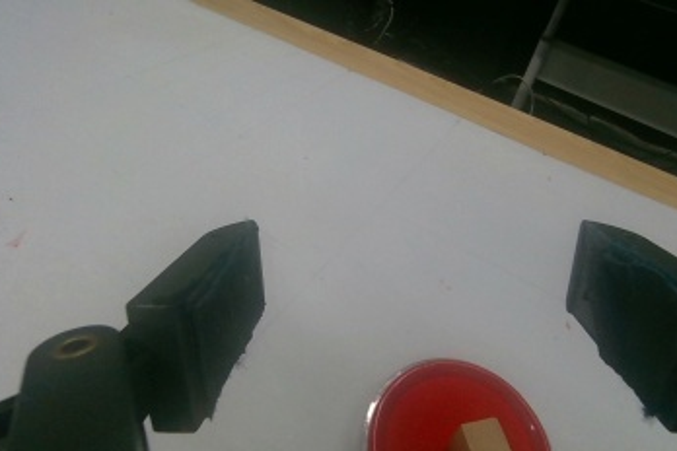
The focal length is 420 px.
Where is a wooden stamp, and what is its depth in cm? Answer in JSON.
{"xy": [479, 444], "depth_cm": 14.7}
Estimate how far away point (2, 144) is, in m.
0.266
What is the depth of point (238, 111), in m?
0.333
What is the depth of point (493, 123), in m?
0.418
